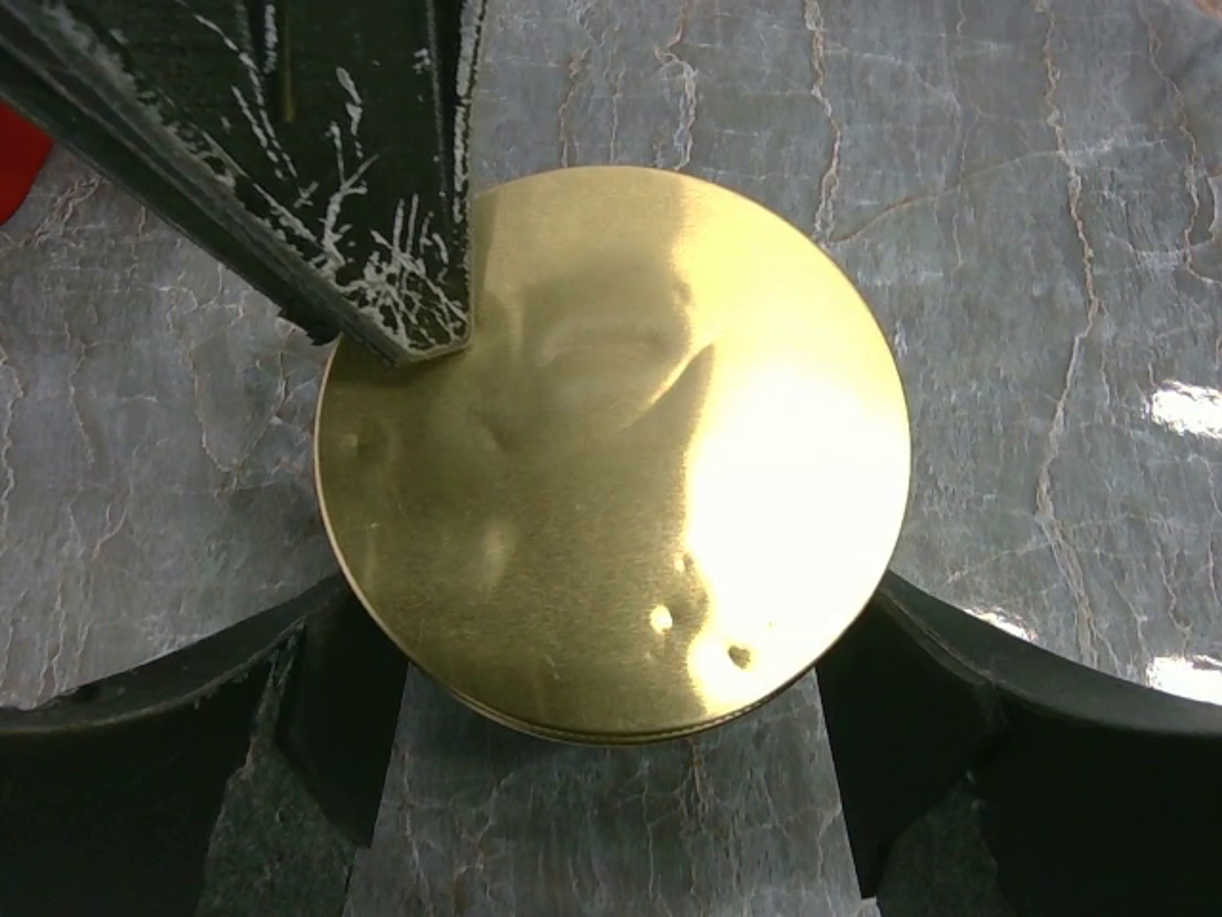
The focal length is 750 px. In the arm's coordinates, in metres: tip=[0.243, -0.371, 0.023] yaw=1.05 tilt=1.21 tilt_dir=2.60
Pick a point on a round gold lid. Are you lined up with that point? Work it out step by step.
Round gold lid: pixel (613, 516)
Where the gripper would land if lowered vertically: (614, 554)
Error right in the picture ≈ -0.002 m
Error up in the picture ≈ -0.007 m (as if seen from straight overhead; perspective puts the point's pixel above the landing spot)
Picture right, in the arm's axes = (cos(yaw), sin(yaw)) = (cos(1.05), sin(1.05)) = (0.498, 0.867)
Picture up, in the arm's axes = (-sin(yaw), cos(yaw)) = (-0.867, 0.498)
Move = error right × picture right + error up × picture up = -0.002 × (0.498, 0.867) + (-0.007) × (-0.867, 0.498) = (0.005, -0.005) m
New position = tip + move = (0.243, -0.371) + (0.005, -0.005) = (0.248, -0.376) m
Distance to move = √(0.005² + (-0.005)²) = 0.007 m
Lined up (within 0.02 m)? 0.007 < 0.02, so yes
